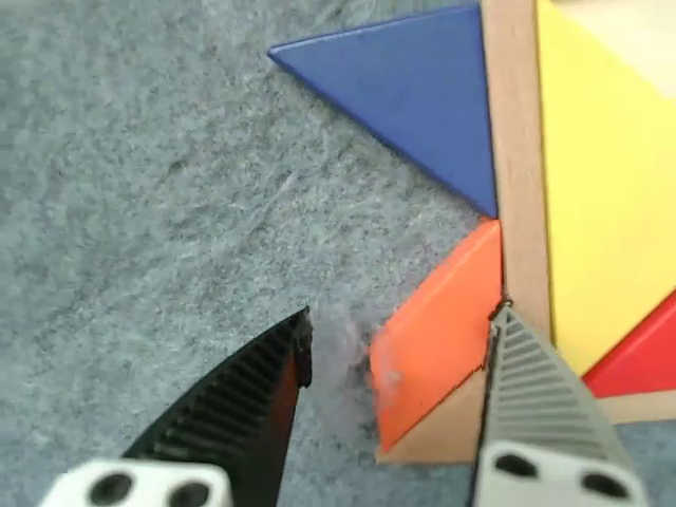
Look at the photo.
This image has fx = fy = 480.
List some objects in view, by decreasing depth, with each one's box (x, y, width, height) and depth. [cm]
orange parallelogram block: [370, 220, 132, 232]; 12.9 cm
orange parallelogram block: [583, 290, 93, 107]; 12.1 cm
blue triangle block: [268, 5, 229, 213]; 10.6 cm
yellow triangle block: [538, 0, 138, 374]; 10.3 cm

